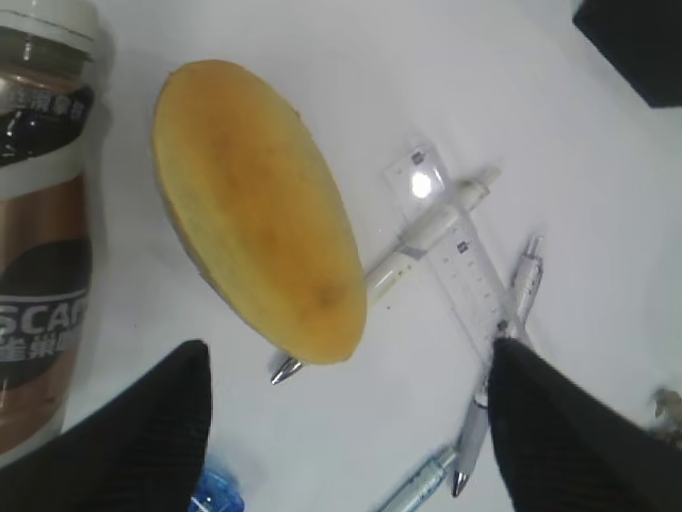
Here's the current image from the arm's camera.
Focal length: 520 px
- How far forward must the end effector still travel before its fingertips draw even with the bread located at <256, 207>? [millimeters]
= 59
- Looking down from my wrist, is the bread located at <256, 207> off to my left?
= yes
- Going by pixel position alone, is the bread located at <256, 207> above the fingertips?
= yes
